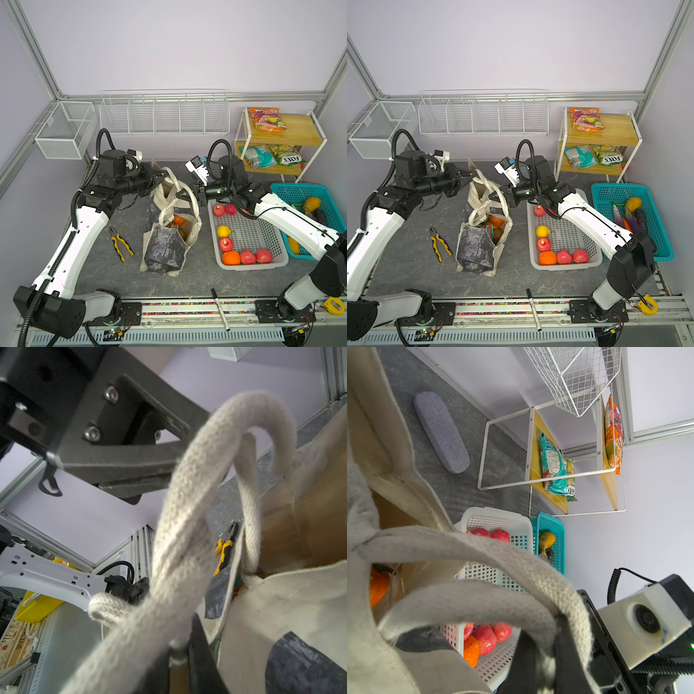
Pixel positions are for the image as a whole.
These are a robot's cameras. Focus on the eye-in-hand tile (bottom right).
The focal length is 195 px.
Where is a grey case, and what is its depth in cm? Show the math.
Pixel: (439, 431)
Endpoints: (429, 438), (455, 425)
Apparent span = √((455 - 429)² + (438 - 425)²) = 29 px
True span ≈ 6.3 cm
Depth = focal length × true span / apparent span = 195 × 6.3 / 29 = 42.4 cm
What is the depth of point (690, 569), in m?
0.651
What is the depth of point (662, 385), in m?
0.516
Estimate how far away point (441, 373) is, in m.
0.462
